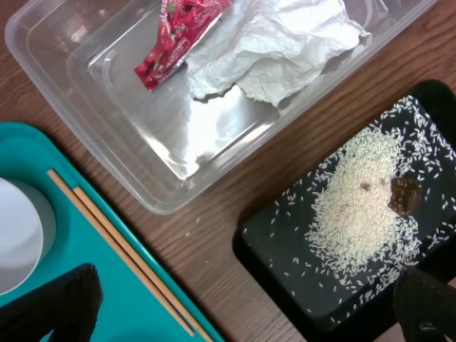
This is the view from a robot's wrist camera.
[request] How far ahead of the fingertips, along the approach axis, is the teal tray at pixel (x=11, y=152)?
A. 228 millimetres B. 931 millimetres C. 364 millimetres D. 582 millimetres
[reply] A
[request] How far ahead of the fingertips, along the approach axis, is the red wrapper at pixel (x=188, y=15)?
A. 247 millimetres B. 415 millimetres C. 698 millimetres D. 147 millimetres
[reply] A
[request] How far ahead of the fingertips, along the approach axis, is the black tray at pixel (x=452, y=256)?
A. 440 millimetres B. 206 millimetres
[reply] B
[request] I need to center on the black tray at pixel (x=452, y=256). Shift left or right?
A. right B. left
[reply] A
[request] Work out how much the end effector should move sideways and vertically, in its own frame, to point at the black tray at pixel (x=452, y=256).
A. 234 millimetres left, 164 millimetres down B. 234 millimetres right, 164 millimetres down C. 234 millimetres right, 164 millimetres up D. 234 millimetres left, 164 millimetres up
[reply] B
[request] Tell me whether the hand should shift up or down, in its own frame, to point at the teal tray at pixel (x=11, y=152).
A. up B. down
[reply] B
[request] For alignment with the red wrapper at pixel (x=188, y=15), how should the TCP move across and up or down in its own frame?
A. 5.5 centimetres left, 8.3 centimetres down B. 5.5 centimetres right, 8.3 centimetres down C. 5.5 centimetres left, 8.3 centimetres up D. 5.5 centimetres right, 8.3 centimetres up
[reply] C
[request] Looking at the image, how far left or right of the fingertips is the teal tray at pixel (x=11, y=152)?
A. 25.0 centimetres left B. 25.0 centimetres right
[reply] A
